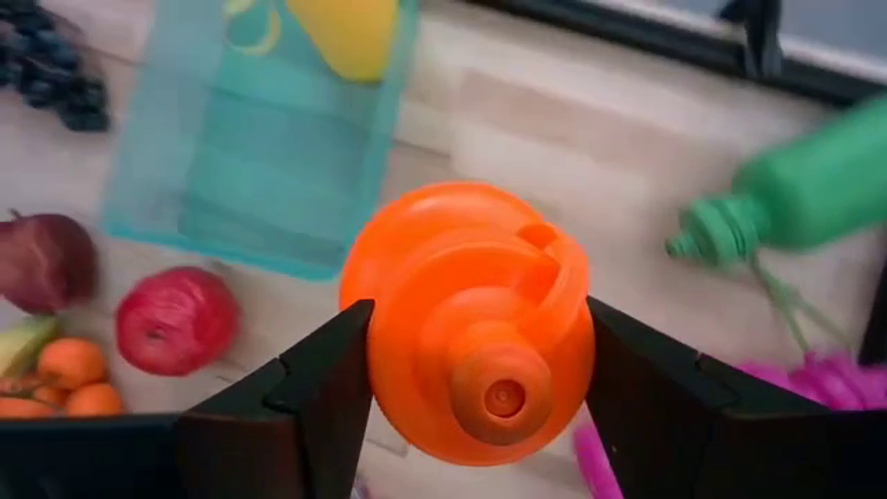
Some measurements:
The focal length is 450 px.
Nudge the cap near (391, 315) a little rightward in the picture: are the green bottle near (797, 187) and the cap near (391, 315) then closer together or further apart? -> closer together
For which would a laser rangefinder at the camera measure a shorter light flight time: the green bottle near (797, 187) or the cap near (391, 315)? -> the cap
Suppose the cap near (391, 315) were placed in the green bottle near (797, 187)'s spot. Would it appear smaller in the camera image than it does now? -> yes
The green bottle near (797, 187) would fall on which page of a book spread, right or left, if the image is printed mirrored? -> left
